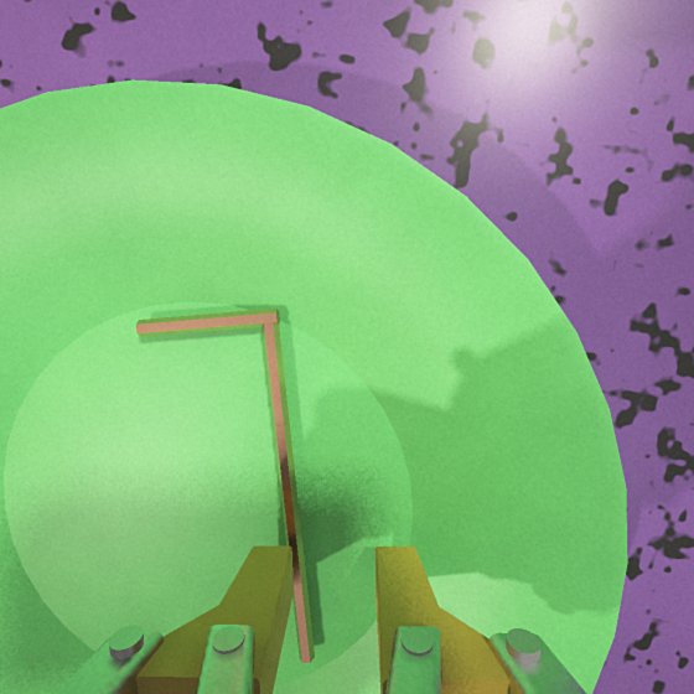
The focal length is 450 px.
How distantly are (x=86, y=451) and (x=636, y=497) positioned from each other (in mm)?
121

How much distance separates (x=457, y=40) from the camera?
8.6 cm

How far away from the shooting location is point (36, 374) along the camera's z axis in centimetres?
9.6

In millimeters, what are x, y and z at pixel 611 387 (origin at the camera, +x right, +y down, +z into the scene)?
(56, 8, 94)

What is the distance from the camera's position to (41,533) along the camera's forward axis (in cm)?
10.2

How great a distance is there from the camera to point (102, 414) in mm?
97

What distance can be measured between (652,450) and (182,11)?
0.13 metres

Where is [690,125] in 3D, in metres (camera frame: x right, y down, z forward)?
(0.066, -0.042, 0.086)

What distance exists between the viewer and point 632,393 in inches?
3.69

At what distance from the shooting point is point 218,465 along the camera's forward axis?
0.318 feet

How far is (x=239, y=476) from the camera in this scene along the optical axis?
0.10 m

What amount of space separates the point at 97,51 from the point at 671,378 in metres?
0.14

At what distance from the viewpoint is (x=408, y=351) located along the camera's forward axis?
0.280ft

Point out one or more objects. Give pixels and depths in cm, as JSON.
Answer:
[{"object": "plate", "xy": [376, 373], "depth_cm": 9.0}, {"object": "hex key", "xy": [281, 435], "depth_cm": 9.1}]
